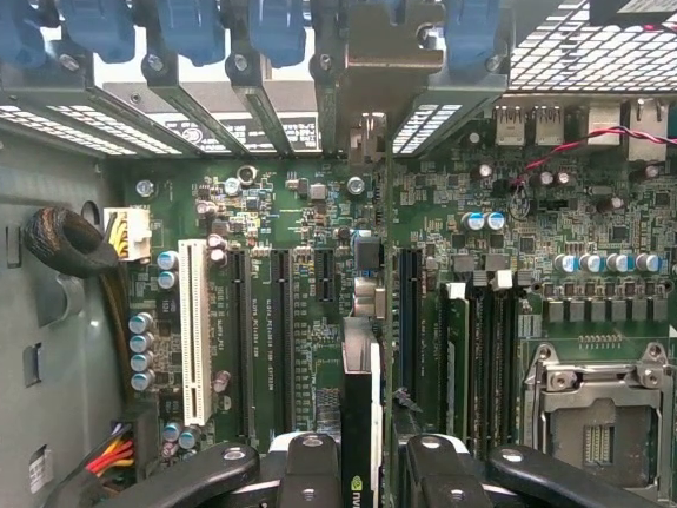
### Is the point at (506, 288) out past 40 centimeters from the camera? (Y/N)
N.

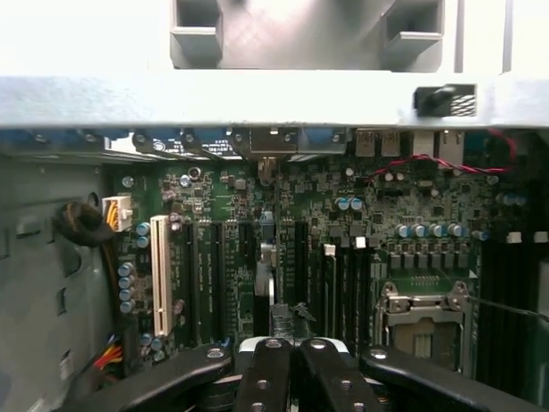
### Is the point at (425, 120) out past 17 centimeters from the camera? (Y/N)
N.

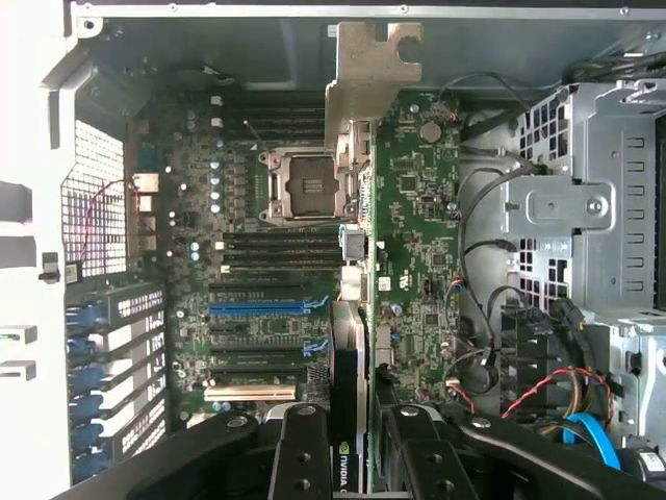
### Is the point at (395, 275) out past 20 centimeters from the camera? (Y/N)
Y.

